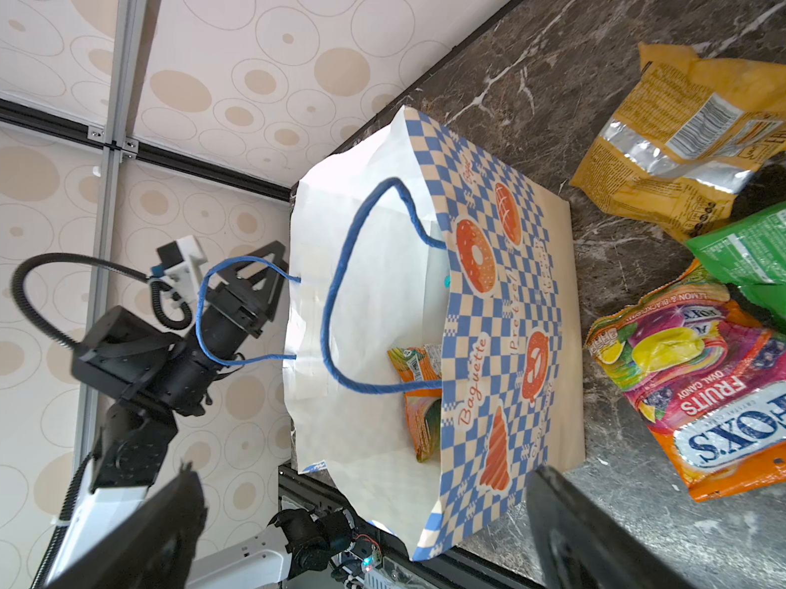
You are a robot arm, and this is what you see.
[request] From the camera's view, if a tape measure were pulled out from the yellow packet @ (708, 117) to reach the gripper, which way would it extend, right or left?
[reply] Left.
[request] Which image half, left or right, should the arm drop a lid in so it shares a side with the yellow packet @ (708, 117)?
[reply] Right.
